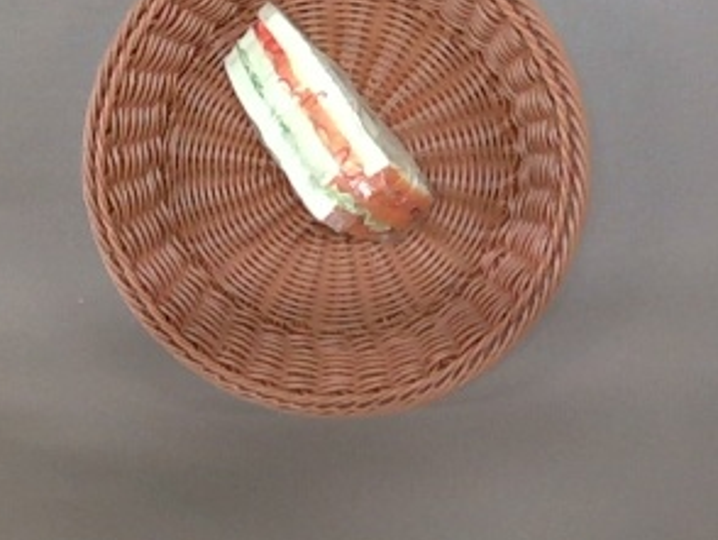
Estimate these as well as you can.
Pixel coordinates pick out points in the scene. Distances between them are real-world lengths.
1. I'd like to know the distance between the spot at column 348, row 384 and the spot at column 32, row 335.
22.0 centimetres.
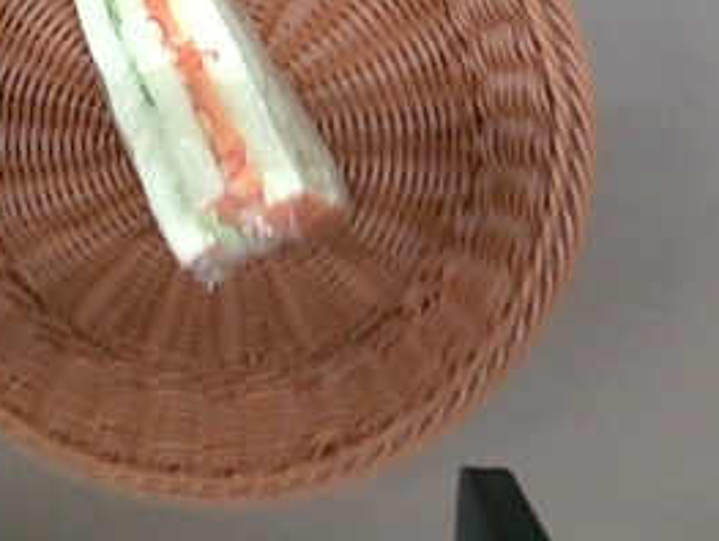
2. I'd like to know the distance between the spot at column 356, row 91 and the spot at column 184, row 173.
11.8 centimetres.
